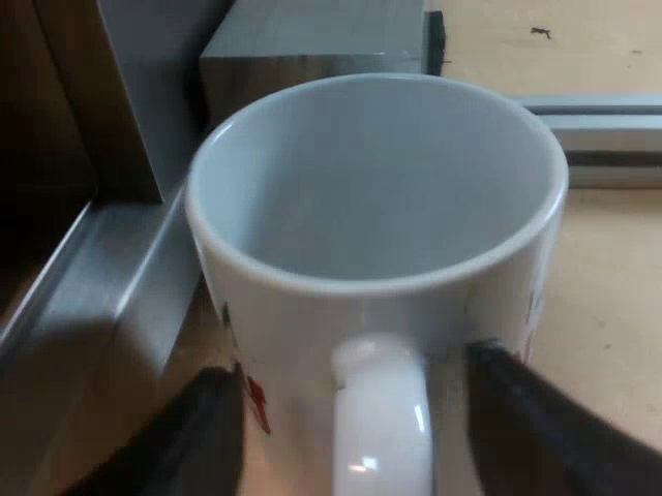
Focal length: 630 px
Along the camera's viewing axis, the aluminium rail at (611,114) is 0.273 metres out.
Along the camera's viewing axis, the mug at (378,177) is 0.184 metres out.
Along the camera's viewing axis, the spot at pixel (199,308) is 0.244 metres out.
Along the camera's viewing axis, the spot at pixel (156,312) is 0.192 metres out.
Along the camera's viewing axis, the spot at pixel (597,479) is 0.080 metres out.
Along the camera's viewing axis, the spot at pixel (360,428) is 0.106 metres out.
